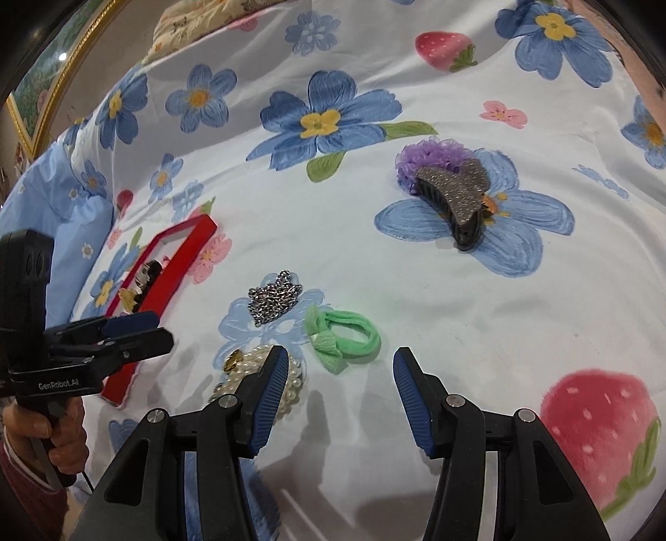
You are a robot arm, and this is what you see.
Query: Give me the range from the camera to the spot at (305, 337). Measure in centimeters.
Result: 17.7 cm
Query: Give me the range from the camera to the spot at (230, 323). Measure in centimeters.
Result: 21.3 cm
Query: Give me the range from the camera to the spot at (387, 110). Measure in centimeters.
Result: 34.5 cm
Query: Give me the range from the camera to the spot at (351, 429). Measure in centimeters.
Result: 12.6 cm
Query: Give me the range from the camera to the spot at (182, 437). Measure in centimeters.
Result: 6.1 cm
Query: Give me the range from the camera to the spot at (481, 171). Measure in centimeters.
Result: 16.1 cm
